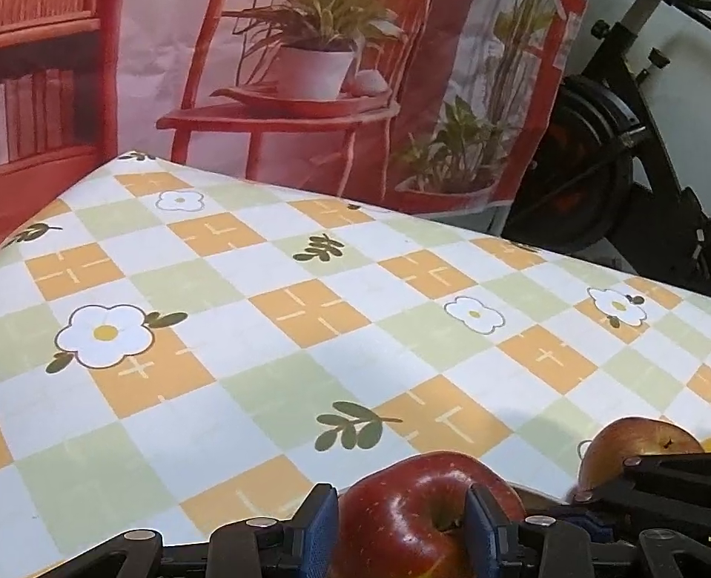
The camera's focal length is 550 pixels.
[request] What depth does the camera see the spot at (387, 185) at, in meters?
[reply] 1.088m
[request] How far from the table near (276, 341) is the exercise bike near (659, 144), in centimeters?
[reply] 125.1cm
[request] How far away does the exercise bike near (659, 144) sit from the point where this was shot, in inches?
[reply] 47.2in
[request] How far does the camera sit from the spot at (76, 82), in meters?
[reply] 0.588m
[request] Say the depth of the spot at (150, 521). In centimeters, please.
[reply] 20.0cm
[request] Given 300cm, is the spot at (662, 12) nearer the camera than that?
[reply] yes
